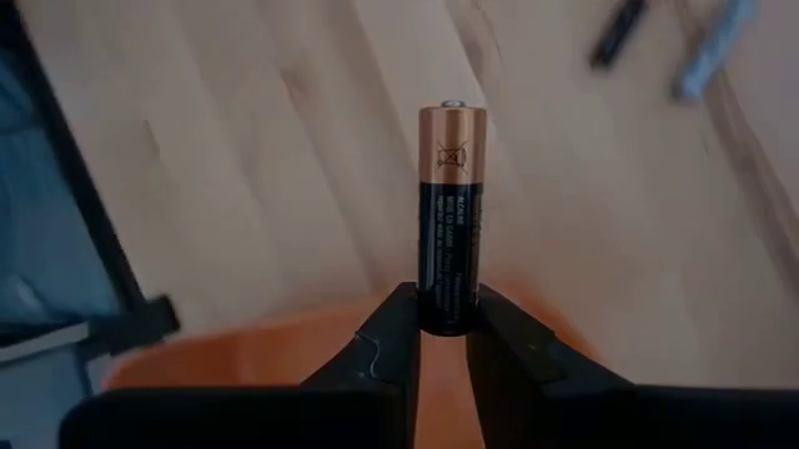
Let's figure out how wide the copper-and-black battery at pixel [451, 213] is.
I'd say 13 mm.

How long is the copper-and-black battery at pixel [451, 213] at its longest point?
That's around 48 mm.

